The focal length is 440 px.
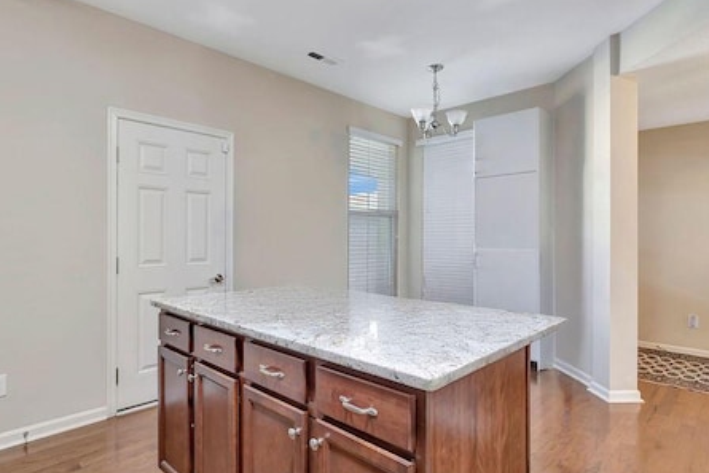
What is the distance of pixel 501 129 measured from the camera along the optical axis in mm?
4239

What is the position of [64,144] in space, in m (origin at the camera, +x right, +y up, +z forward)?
(-1.80, 0.57, 2.78)

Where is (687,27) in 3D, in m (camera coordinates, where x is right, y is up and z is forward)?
(1.93, 1.21, 2.59)

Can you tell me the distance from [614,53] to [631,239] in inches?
53.8

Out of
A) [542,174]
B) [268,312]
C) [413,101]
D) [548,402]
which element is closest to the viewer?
[268,312]

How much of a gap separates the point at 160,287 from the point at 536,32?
3269 mm

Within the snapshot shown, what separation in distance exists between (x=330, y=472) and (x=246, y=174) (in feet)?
9.60

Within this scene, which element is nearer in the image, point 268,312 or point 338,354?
point 338,354

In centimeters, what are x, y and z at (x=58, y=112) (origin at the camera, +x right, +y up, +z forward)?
(-182, 76, 276)

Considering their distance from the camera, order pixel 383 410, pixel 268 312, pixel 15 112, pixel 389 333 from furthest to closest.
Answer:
1. pixel 15 112
2. pixel 268 312
3. pixel 389 333
4. pixel 383 410

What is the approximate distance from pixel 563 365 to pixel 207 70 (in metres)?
3.98

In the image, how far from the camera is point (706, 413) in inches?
120

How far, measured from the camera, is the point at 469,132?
16.1ft

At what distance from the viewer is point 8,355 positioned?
2.56 m

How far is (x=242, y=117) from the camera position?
12.3 feet

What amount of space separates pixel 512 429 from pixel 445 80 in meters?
3.54

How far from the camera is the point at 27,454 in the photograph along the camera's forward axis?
2449mm

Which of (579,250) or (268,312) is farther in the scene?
(579,250)

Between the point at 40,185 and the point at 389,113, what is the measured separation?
11.9 feet

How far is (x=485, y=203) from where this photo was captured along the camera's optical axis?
173 inches

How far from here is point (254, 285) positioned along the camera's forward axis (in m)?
3.84

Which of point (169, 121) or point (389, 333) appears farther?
point (169, 121)

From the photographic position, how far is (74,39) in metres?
2.82
